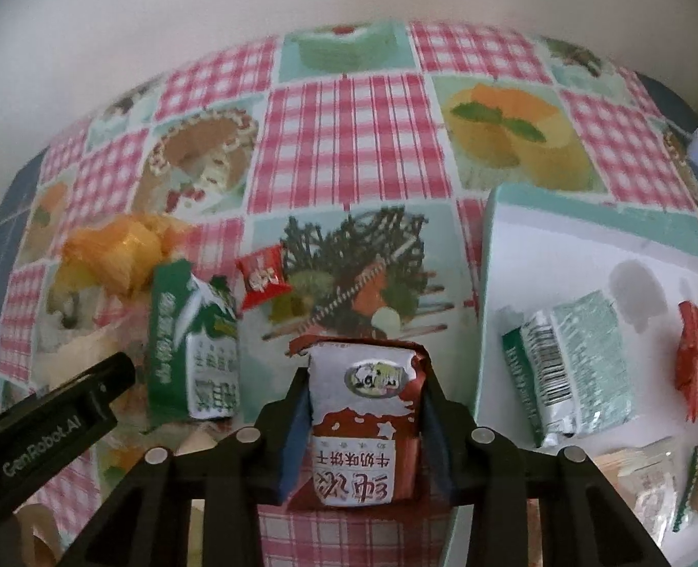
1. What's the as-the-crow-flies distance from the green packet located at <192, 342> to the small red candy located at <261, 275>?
It comes to 4.5 cm.
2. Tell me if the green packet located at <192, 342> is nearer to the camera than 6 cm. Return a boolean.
false
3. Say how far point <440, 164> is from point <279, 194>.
The distance is about 9.8 cm.
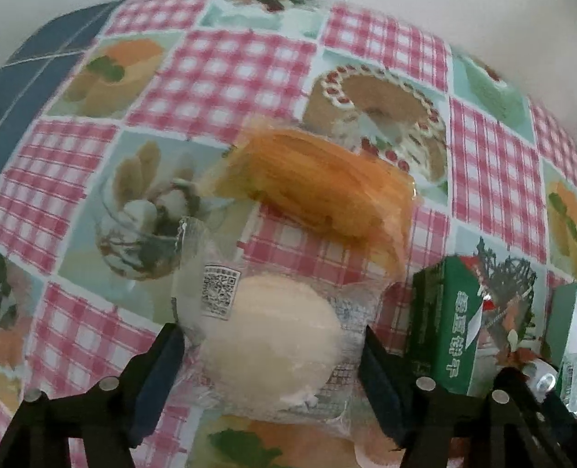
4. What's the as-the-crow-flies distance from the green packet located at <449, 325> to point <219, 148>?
It comes to 16.2 cm.
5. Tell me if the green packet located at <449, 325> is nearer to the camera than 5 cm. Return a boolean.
false
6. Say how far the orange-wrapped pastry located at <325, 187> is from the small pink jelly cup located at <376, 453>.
The distance is about 12.9 cm.
